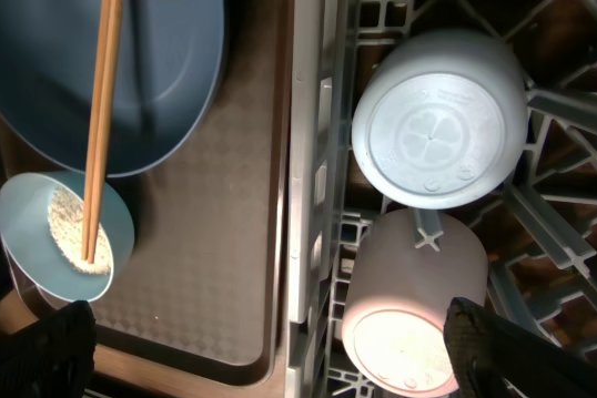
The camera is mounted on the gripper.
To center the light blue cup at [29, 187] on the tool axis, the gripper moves 0.20 m left and 0.05 m down.
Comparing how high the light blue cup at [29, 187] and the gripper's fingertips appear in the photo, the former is higher.
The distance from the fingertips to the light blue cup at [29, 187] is 0.29 m.
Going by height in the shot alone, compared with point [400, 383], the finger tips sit higher.
